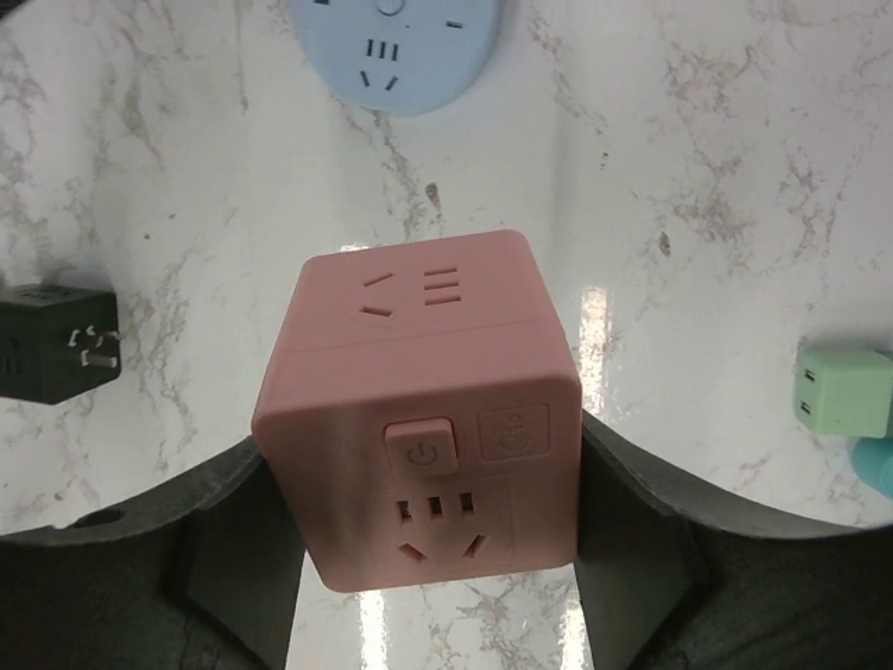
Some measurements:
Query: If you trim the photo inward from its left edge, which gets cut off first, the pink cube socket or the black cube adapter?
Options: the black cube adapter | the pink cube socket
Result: the black cube adapter
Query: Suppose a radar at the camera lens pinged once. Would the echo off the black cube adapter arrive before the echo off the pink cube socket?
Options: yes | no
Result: no
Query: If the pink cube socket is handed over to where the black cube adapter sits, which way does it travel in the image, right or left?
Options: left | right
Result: left
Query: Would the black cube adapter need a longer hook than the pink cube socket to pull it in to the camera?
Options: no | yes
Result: yes
